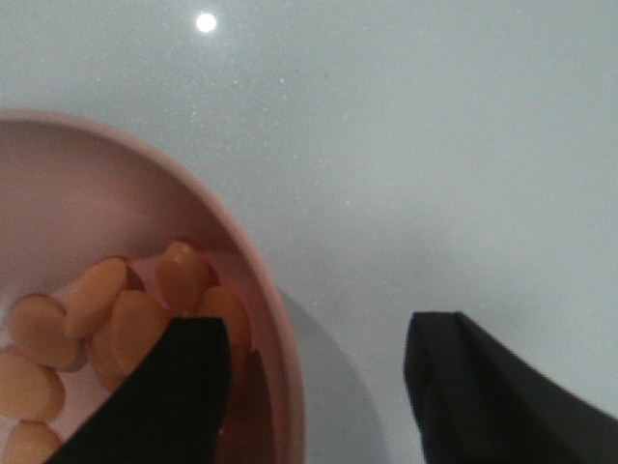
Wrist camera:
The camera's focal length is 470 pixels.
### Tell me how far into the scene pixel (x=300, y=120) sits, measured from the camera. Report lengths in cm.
Depth: 17.0 cm.

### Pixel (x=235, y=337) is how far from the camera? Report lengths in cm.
It's roughly 14.3 cm from the lens.

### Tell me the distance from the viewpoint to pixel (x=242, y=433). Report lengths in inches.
That's 5.6 in.

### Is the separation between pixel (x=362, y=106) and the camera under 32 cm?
Yep

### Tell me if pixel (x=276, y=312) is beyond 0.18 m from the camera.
Nope

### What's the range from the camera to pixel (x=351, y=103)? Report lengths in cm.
I'd say 17.0 cm.

